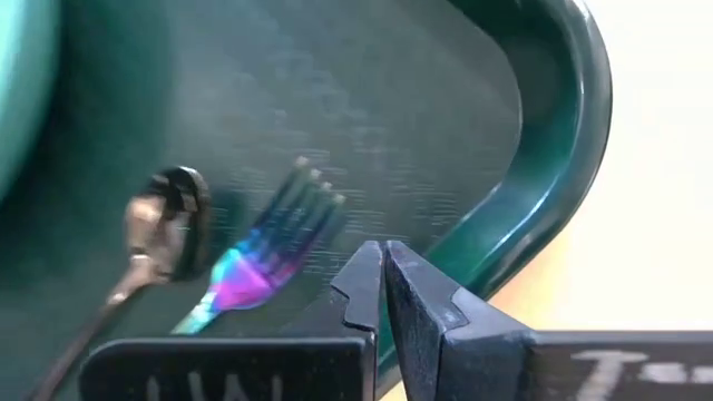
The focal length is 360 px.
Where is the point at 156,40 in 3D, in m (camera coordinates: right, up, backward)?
(-0.094, 0.074, -0.171)

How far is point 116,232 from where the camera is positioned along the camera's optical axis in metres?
0.166

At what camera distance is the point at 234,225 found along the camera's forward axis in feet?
0.513

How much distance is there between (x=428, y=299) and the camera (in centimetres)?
6.9

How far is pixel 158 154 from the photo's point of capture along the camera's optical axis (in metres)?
0.166

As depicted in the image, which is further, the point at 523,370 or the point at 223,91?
the point at 223,91

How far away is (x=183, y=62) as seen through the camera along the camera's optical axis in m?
0.167

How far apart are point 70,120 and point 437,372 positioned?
199mm

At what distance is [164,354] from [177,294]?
5.43 inches

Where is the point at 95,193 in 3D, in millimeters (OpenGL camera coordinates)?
(-122, 2, -169)

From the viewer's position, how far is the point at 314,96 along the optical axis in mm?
155

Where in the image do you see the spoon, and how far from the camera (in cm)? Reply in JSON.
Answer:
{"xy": [167, 227], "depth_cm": 15.3}

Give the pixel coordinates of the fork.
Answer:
(262,262)

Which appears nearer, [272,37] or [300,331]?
[300,331]

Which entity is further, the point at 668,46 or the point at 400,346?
the point at 668,46

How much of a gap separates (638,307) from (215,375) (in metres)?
0.151

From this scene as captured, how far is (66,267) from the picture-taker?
17.0cm

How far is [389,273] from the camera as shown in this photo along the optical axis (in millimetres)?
92

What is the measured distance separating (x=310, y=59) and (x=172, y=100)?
0.220 feet
